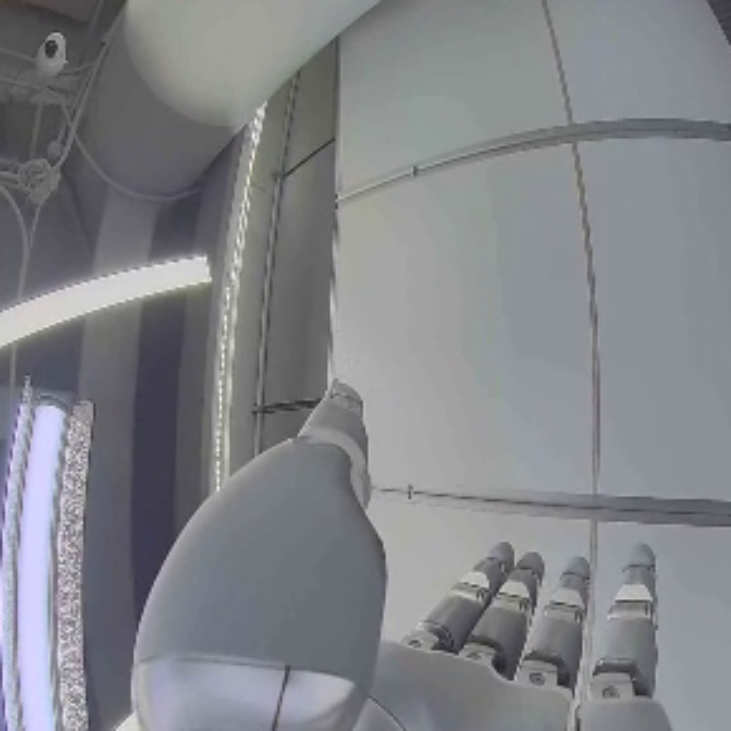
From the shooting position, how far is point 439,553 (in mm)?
915

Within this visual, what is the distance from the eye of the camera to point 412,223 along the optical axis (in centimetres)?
108.6

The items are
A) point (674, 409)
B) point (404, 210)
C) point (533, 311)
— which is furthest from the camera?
point (404, 210)

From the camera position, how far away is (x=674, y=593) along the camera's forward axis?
52.3 cm

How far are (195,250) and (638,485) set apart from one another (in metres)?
2.246

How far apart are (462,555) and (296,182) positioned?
1780 mm

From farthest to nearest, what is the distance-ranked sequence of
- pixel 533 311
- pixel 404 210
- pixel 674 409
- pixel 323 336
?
1. pixel 323 336
2. pixel 404 210
3. pixel 533 311
4. pixel 674 409

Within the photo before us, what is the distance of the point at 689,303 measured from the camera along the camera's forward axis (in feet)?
1.975

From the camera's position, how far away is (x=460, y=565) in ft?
2.859

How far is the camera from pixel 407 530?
98.8 cm

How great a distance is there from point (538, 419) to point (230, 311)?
1526 millimetres

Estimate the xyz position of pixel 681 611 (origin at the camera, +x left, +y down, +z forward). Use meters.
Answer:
(-0.768, 0.433, 0.502)

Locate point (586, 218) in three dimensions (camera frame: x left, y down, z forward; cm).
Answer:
(-56.6, -33.9, 77.4)

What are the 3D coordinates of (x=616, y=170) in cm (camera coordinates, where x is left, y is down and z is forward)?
(-64.8, -45.7, 73.1)

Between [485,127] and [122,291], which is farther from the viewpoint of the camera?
[122,291]

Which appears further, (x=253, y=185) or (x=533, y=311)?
(x=253, y=185)

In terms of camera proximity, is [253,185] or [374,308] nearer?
[374,308]

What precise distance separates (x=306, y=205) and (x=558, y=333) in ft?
4.787

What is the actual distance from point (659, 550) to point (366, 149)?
1.365 m

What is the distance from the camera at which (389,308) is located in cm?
111.3

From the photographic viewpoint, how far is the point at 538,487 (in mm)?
785

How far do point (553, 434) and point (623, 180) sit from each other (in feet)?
1.942

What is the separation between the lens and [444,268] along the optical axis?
1006mm
